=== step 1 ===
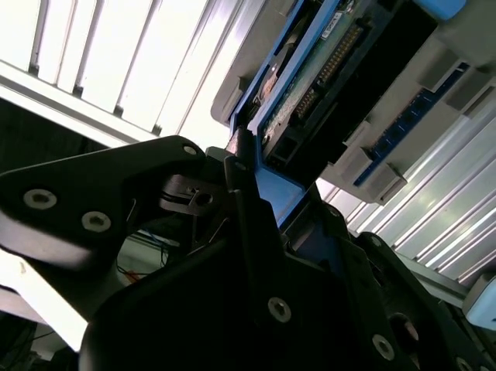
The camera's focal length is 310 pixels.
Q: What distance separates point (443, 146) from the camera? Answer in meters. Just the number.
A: 0.310
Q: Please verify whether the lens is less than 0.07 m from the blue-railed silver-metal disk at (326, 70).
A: No
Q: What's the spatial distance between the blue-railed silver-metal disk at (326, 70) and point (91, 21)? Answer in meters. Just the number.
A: 0.234
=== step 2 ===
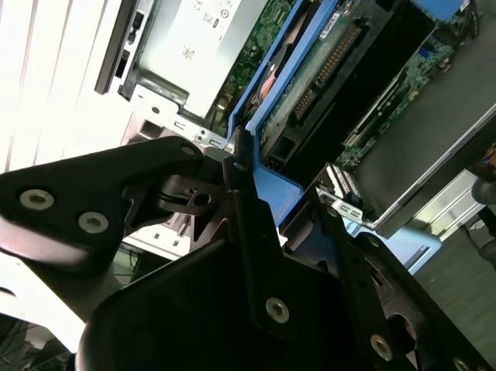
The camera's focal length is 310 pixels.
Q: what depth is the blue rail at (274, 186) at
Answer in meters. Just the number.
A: 0.130
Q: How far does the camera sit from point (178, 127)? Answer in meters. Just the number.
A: 0.299
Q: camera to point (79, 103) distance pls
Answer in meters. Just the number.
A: 0.457
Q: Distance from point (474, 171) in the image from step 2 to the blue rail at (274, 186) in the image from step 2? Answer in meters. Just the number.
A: 0.521
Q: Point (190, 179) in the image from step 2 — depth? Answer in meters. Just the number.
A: 0.103
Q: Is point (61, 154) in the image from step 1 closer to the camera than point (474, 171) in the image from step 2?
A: No
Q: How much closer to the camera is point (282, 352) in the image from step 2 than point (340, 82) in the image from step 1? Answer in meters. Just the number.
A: 0.049
